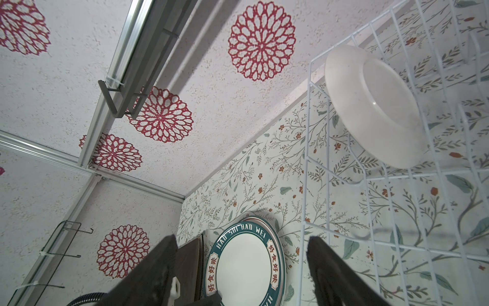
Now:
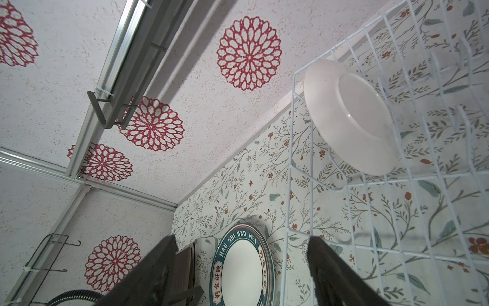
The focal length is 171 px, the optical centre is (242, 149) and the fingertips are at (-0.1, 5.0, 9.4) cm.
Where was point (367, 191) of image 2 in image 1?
[388, 186]
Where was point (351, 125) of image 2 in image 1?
[377, 113]
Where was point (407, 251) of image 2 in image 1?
[433, 249]
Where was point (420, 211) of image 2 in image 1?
[450, 207]
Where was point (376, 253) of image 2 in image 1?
[398, 250]
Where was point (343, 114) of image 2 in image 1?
[368, 102]
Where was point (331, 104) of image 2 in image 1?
[355, 91]
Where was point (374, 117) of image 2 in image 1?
[399, 107]
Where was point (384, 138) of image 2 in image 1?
[410, 129]
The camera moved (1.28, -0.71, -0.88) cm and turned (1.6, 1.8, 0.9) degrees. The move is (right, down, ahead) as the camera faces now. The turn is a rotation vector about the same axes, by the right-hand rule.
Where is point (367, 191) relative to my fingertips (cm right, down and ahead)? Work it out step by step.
Same point in image 1: (388, 186)
Lens distortion: small
Corrected for the turn = (388, 186) rotated by (-1.6, -1.8, -0.9) degrees = (380, 188)
Disparity in x = 380 − 367 = 13 px
Pixels from centre = 380 − 242 = 138 px
Depth = (focal length × move right − pixels from centre × move ahead) ÷ disparity = (171 × 1.28 − 138 × (-0.88)) ÷ 13 = (218.88 − (-121.44)) ÷ 13 = 340.32 ÷ 13 = 26.2 cm
Right of the camera ≈ 19.1 cm
Down from the camera ≈ 6.1 cm
From the fingertips = (right, down, depth) − fingertips = (19.1, 6.1, 26.2) − (-0.1, 5.0, 9.4) = (19.2, 1.1, 16.8) cm
Between the fingers? no
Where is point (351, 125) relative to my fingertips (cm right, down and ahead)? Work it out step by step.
Same point in image 1: (377, 113)
Lens distortion: small
Corrected for the turn = (377, 113) rotated by (-1.6, -1.8, -0.9) degrees = (367, 117)
Disparity in x = 367 − 351 = 16 px
Pixels from centre = 367 − 242 = 125 px
Depth = (focal length × move right − pixels from centre × move ahead) ÷ disparity = (171 × 1.28 − 125 × (-0.88)) ÷ 16 = (218.88 − (-110)) ÷ 16 = 328.88 ÷ 16 = 20.6 cm
Right of the camera ≈ 13.2 cm
Down from the camera ≈ -2.7 cm
From the fingertips = (right, down, depth) − fingertips = (13.2, -2.7, 20.6) − (-0.1, 5.0, 9.4) = (13.3, -7.7, 11.2) cm
Between the fingers? no
